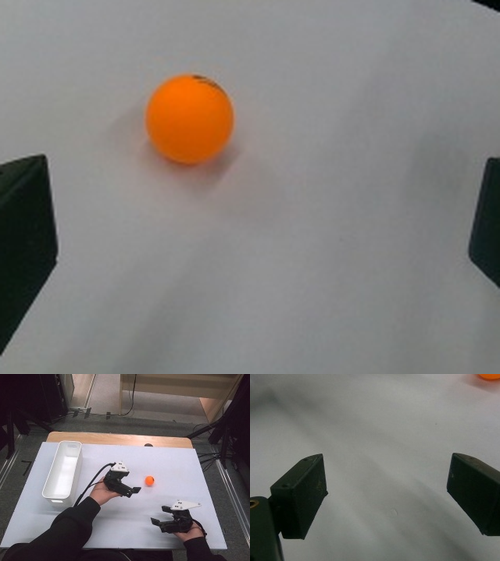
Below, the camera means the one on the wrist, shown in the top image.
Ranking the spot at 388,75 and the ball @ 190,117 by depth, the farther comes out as the spot at 388,75.
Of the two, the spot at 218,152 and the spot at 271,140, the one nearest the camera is the spot at 218,152.
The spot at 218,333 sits 17 cm from the camera.
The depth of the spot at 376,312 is 19 cm.
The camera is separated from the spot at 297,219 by 21 cm.
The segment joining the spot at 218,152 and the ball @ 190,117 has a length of 2 cm.
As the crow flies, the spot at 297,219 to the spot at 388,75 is 13 cm.
